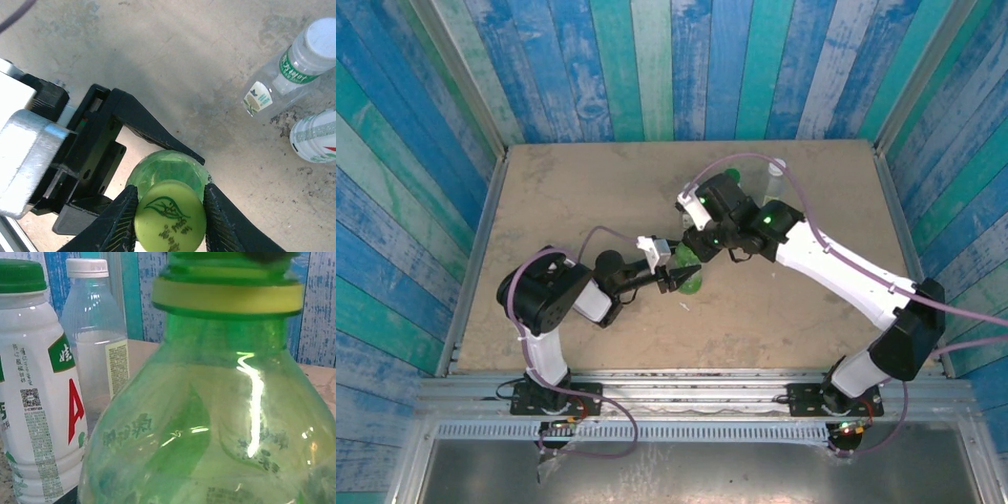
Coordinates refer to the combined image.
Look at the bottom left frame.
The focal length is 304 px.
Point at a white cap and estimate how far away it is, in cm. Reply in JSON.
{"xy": [87, 266], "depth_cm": 29.5}
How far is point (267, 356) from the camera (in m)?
0.064
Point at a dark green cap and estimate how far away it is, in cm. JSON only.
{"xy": [9, 274], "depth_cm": 19.2}
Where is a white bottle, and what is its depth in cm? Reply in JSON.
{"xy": [28, 392], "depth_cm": 21.1}
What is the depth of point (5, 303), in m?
0.195
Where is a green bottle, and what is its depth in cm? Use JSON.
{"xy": [217, 454], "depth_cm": 5.4}
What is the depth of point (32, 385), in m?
0.211
